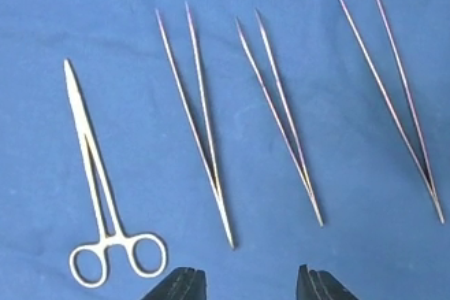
Q1. Measured only along the gripper's pointing direction, how far away from the fingertips is the instrument at [112, 234]?
A) 5.4 cm
B) 10.3 cm
A1. B

Q2. how far left or right do the fingers have to go to be in line with the instrument at [112, 234]
A) left 7.6 cm
B) right 7.6 cm
A2. A

